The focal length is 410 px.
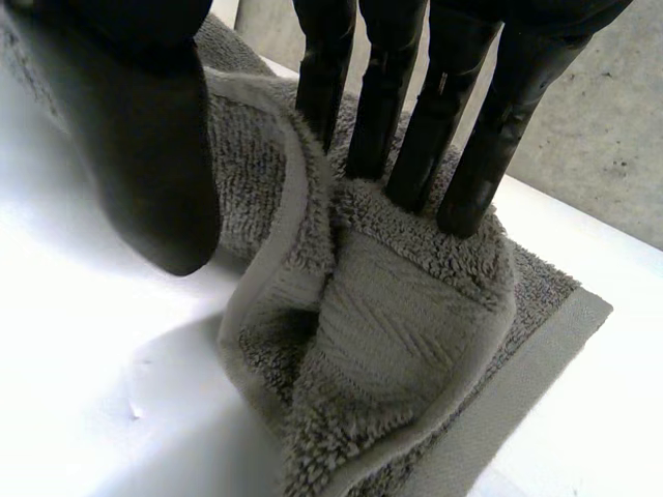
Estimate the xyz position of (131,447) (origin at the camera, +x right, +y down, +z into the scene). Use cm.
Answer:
(-5.0, 5.2, 10.3)

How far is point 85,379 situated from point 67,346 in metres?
0.013

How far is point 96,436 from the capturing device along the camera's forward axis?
0.103 meters

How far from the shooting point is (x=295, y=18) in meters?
0.796

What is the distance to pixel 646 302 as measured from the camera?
33.7cm

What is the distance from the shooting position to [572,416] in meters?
0.168

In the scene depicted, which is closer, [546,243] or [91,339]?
[91,339]

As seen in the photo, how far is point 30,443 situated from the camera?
0.098 meters

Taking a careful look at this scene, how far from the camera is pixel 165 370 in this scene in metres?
0.123

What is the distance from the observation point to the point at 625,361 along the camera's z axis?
0.742 ft

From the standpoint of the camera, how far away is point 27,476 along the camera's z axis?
9.3cm

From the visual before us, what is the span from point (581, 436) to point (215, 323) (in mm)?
149

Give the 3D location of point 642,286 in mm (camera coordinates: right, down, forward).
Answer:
(293, 38, 375)

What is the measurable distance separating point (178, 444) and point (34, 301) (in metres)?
0.066

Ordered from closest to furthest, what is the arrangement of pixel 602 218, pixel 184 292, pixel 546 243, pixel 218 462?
pixel 218 462
pixel 184 292
pixel 546 243
pixel 602 218

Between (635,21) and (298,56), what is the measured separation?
54.7cm

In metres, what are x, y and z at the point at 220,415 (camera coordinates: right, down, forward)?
(-0.031, 0.049, 0.116)

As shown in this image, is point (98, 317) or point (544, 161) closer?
point (98, 317)

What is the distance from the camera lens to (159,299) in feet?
0.466

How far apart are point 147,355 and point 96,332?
0.017 meters

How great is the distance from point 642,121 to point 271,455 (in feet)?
2.023

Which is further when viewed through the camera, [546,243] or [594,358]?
[546,243]

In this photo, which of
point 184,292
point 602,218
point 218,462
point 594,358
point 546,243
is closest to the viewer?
point 218,462
